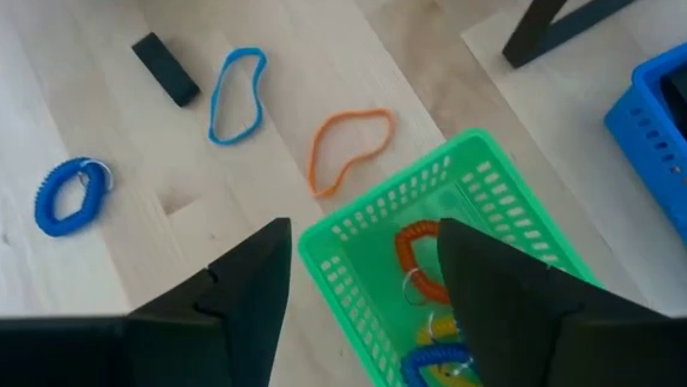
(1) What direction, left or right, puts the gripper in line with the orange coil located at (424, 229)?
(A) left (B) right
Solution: B
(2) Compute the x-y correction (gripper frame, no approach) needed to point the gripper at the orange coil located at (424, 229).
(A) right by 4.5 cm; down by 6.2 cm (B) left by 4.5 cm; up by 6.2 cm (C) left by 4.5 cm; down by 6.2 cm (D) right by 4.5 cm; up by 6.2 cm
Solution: A
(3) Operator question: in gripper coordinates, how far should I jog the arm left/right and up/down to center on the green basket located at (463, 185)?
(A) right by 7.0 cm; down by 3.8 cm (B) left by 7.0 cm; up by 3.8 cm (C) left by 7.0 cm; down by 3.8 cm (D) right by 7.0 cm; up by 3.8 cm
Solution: A
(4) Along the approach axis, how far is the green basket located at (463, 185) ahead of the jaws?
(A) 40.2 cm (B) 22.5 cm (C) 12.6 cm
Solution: C
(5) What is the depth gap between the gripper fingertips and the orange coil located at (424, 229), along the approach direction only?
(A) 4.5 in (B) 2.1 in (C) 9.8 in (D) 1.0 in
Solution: A
